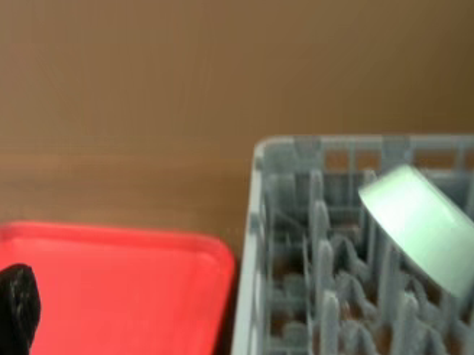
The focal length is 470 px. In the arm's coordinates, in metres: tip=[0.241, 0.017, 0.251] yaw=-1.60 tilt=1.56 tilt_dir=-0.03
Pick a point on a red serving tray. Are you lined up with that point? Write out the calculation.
Red serving tray: at (132, 283)
Going straight down, the gripper lands: below the image
Gap right in the image ≈ -0.137 m
Gap up in the image ≈ 0.273 m
Image right, in the arm's axes = (cos(yaw), sin(yaw)) = (cos(-1.60), sin(-1.60)) = (-0.029, -1.000)
Image up, in the arm's axes = (-sin(yaw), cos(yaw)) = (1.000, -0.029)
Move = gap right × image right + gap up × image up = -0.137 × (-0.029, -1.000) + 0.273 × (1.000, -0.029) = (0.277, 0.129) m
Target = tip + move = (0.241, 0.017) + (0.277, 0.129) = (0.518, 0.146) m
Distance to move = √(0.277² + 0.129²) = 0.306 m
Lined up (within 0.02 m)? 0.306 ≥ 0.02, so no
